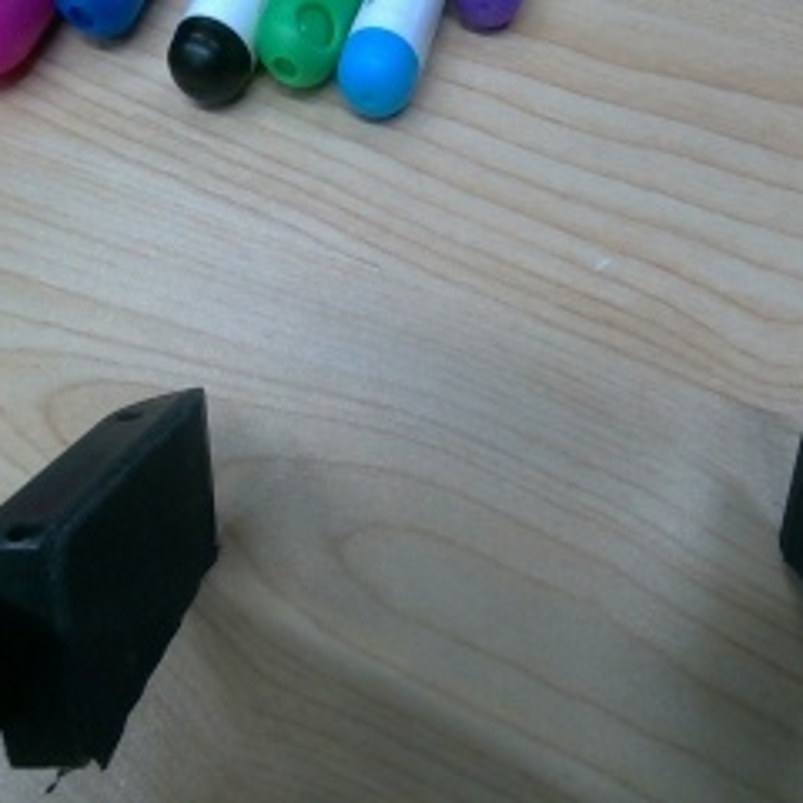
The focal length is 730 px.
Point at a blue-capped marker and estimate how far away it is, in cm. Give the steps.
Position in the image: (396, 48)
Edge pixels: (348, 36), (423, 66)
Apparent size = √((423 − 348)² + (66 − 36)²) = 81 px
Physical size ≈ 1.4 cm
Distance = focal length × physical size ÷ apparent size = 730 × 1.4 ÷ 81 = 12.6 cm
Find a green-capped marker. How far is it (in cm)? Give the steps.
Position in the image: (316, 35)
Edge pixels: (255, 45), (342, 45)
Apparent size = 342 − 255 = 87 px
Physical size ≈ 1.6 cm
Distance = focal length × physical size ÷ apparent size = 730 × 1.6 ÷ 87 = 13.4 cm
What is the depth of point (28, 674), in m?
0.061
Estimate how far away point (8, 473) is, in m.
0.108
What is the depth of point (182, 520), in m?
0.081
